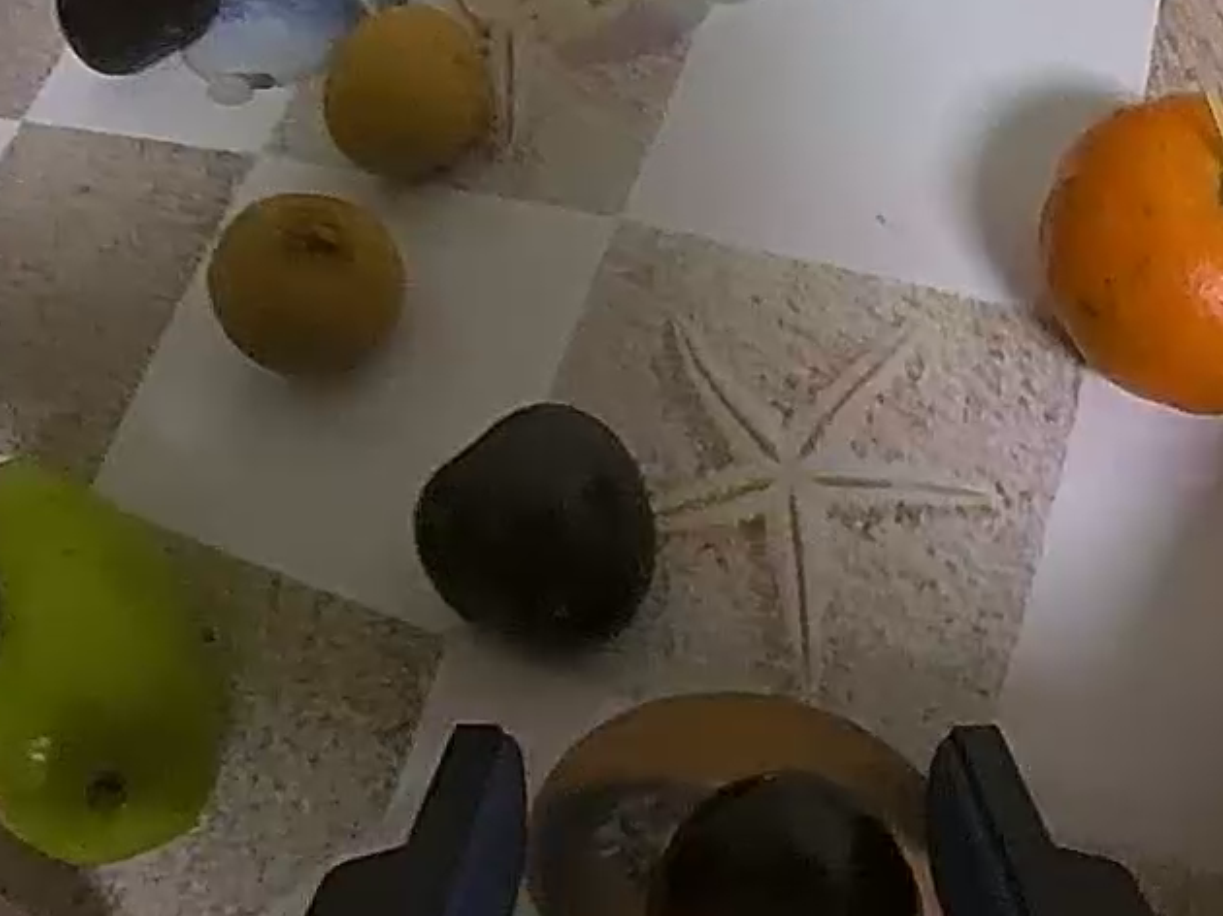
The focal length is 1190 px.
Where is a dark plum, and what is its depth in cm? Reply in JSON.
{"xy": [538, 523], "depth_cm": 12.7}
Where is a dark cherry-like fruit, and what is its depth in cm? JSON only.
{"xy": [781, 901], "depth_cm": 10.8}
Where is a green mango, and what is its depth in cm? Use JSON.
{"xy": [92, 674], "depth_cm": 12.1}
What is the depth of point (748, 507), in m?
0.145
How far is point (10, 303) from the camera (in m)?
0.183
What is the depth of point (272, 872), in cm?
13.8
